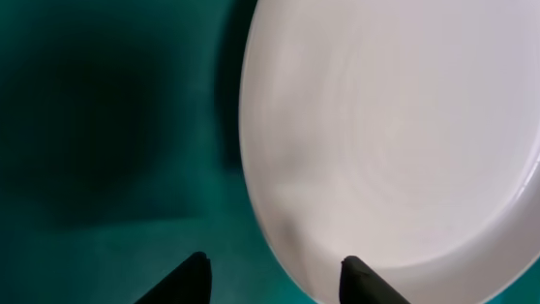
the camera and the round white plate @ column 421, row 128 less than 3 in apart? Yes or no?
no
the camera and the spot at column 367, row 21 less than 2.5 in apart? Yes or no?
no
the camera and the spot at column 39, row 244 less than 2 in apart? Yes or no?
no
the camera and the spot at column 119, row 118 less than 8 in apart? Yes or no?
yes
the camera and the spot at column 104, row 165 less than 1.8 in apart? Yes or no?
no
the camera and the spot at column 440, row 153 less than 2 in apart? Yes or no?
no
